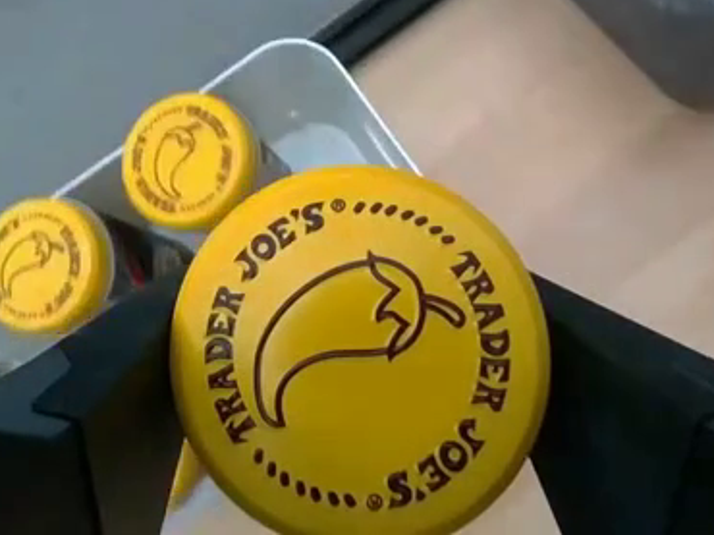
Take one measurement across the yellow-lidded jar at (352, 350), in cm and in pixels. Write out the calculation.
True size ~ 4.6 cm
Opposite edges: (170, 350), (549, 350)
Size in the image = 549 - 170 = 379 px
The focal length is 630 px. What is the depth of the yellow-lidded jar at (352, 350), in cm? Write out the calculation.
Depth = focal length * true size / size in the image = 630 * 4.6 / 379 = 7.6 cm
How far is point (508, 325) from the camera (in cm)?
7.4
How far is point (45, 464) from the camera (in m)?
0.052
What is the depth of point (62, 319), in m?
0.216
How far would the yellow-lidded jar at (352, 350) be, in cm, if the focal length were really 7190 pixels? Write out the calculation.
Depth = focal length * true size / size in the image = 7190 * 4.6 / 379 = 87.3 cm
